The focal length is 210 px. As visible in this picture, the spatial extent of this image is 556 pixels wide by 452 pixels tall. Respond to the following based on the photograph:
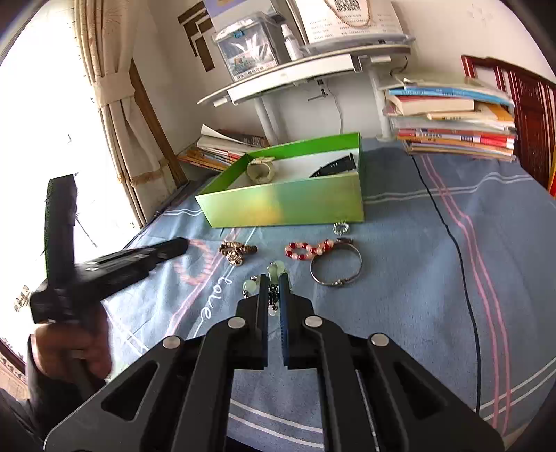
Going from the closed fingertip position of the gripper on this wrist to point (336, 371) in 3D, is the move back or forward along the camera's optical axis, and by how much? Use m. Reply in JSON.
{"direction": "back", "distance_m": 0.081}

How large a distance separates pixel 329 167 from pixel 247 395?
39.2 centimetres

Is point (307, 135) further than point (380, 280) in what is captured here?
Yes

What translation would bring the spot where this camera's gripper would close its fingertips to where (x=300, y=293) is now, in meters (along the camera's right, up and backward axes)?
(0.026, -0.035, -0.090)

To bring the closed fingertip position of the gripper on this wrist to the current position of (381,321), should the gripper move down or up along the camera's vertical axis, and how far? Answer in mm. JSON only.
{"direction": "down", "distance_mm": 48}

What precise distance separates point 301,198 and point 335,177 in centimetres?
5.5

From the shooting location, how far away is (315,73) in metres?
0.290

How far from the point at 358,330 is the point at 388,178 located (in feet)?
0.913

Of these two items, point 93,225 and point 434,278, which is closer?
point 434,278

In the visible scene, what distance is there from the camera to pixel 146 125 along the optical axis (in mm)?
499

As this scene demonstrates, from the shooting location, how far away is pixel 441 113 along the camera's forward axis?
265 mm

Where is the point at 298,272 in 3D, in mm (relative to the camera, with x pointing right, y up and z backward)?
(27, -54, -243)

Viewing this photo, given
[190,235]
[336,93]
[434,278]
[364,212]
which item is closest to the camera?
[434,278]

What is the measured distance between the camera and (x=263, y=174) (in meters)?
0.486

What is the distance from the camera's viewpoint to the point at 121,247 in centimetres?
50.4

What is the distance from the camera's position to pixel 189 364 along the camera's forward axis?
2.24 inches

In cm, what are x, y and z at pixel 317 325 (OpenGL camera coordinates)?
(1.5, -3.5, -6.9)

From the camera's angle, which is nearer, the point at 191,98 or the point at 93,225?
the point at 93,225

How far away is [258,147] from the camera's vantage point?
1.939ft

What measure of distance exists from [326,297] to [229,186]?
1.057 ft

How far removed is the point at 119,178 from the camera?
47.0 centimetres

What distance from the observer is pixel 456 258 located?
0.541 feet

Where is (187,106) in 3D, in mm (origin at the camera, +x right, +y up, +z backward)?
(-333, 453, -672)

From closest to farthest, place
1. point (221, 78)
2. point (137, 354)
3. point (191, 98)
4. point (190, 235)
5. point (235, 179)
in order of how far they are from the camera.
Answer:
1. point (137, 354)
2. point (190, 235)
3. point (235, 179)
4. point (221, 78)
5. point (191, 98)

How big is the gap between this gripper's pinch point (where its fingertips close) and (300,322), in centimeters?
5.6

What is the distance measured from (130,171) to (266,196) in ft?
1.439

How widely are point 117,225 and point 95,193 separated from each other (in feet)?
0.434
